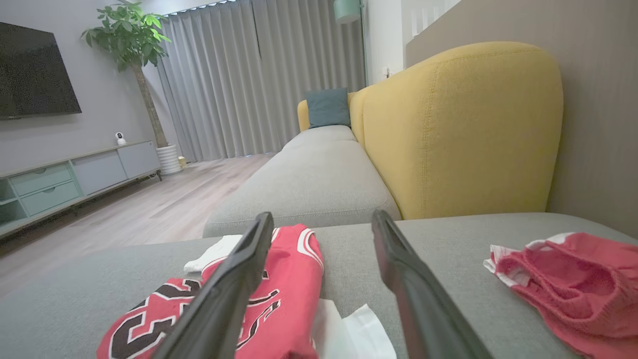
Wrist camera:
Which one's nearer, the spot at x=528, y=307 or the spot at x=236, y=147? The spot at x=528, y=307
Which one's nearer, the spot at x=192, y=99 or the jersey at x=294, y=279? The jersey at x=294, y=279
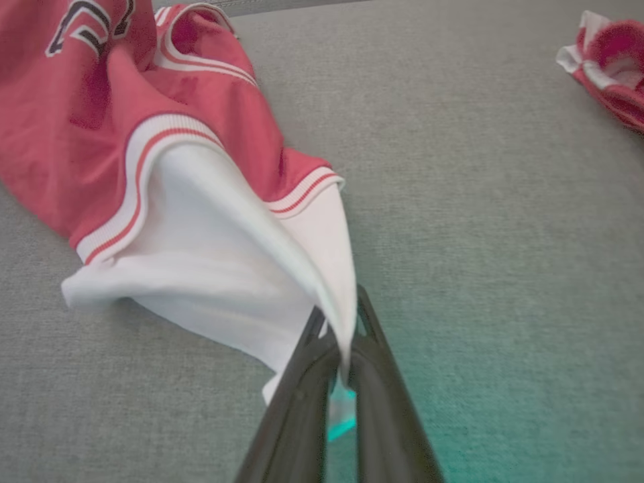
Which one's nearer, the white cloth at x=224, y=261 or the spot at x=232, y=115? The white cloth at x=224, y=261
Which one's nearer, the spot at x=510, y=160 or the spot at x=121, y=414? The spot at x=121, y=414
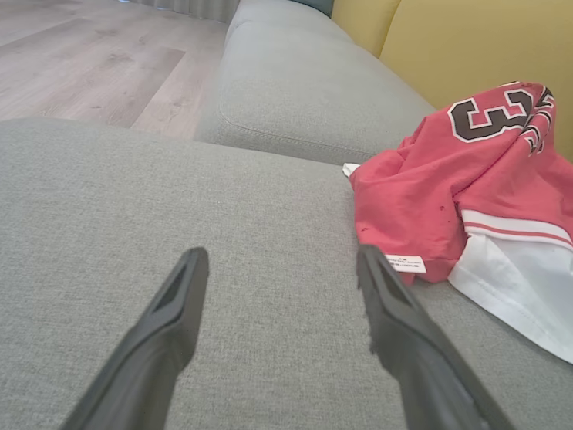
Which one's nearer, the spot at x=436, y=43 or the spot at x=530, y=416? The spot at x=530, y=416
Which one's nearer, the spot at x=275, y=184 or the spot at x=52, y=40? The spot at x=275, y=184
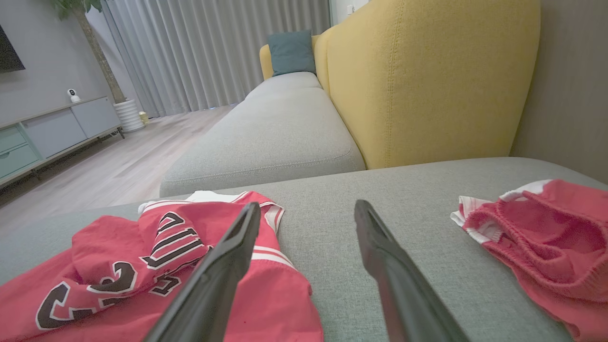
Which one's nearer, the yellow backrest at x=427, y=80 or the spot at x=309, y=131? The yellow backrest at x=427, y=80
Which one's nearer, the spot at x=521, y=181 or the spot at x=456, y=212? The spot at x=456, y=212
